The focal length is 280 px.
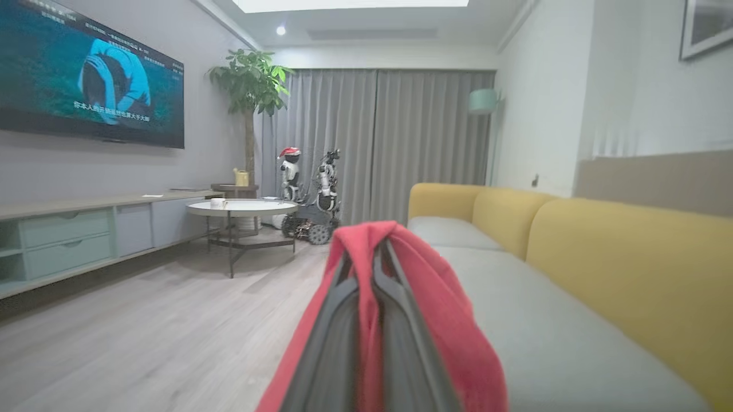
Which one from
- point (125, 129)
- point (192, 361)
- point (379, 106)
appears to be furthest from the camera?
point (379, 106)

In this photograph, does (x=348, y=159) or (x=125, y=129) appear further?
(x=348, y=159)

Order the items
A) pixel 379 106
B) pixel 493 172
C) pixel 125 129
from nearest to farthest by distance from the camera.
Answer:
1. pixel 125 129
2. pixel 493 172
3. pixel 379 106

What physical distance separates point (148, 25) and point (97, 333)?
7.171ft

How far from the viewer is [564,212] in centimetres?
121.9

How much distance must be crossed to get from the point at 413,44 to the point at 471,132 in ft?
4.238

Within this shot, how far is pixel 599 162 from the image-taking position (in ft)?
4.756

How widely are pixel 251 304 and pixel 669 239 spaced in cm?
169.0

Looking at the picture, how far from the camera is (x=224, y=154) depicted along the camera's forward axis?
3035 millimetres

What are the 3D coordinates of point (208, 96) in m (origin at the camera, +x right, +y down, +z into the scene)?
(-1.558, -1.209, 2.718)

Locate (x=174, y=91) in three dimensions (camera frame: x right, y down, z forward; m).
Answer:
(-1.575, -1.046, 2.237)

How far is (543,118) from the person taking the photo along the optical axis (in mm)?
2059

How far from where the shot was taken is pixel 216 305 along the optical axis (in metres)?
1.474

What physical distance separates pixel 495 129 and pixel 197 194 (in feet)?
10.229

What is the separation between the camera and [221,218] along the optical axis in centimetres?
260.0

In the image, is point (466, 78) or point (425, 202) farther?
point (466, 78)

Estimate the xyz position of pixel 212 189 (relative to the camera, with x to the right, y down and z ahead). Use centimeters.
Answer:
(-147.0, -28.1, 264.4)

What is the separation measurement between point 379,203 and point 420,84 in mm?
1586

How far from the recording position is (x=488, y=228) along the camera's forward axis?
2152 millimetres

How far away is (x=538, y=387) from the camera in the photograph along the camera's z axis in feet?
1.752

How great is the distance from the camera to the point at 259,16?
2.951 m

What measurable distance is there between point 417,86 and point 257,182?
2.426m

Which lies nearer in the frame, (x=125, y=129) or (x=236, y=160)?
(x=125, y=129)
